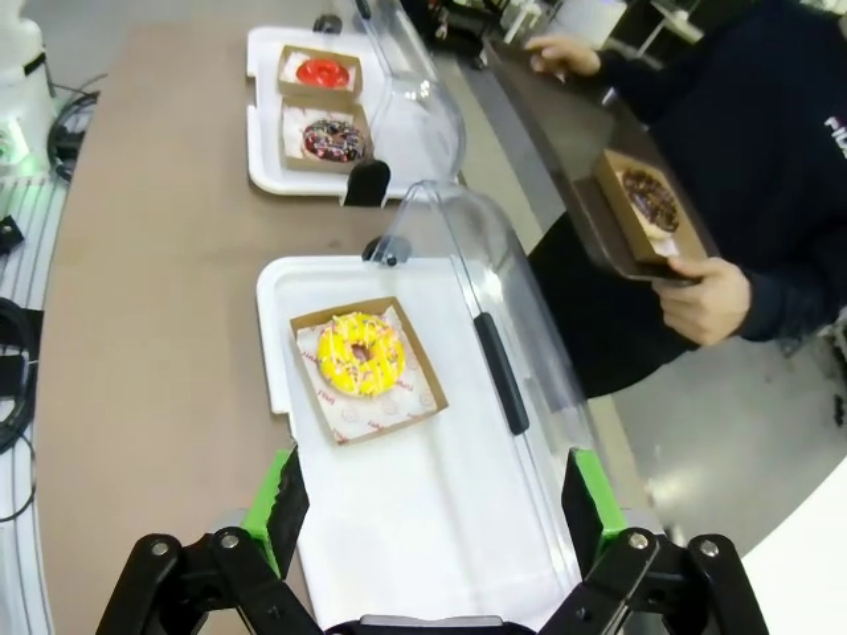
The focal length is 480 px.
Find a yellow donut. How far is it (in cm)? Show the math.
Position in the image: (360, 349)
Opposite edges: (318, 354), (404, 354)
Size in pixels = 404 - 318 = 86 px
Real size: about 9.1 cm
Distance from the camera = focal length * real size / size in pixels = 480 * 9.1 / 86 = 50.8 cm
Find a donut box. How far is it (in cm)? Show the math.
Position in the image: (354, 420)
Opposite edges: (347, 305), (389, 432)
Size in pixels = sqrt((389 - 347)^2 + (432 - 305)^2) = 134 px
Real size: about 14.3 cm
Distance from the camera = focal length * real size / size in pixels = 480 * 14.3 / 134 = 51.2 cm
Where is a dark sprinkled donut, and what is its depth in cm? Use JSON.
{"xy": [336, 142], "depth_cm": 62.7}
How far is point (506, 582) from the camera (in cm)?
45.1
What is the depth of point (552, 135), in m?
0.509
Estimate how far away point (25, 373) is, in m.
0.475
